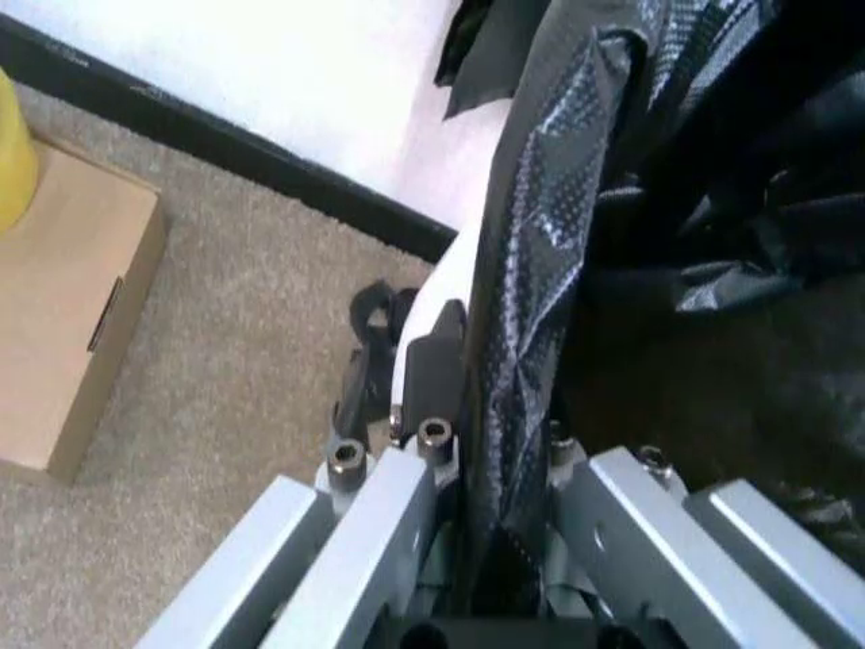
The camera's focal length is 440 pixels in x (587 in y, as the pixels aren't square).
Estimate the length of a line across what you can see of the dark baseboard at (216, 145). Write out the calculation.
Physical span ≈ 4.2 cm
Opposite edges: (209, 161), (227, 123)
Span in pixels = √((227 - 209)² + (161 - 123)²) = 42 px
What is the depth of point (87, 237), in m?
0.34
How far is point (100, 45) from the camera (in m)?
0.39
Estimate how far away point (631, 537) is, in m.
0.07
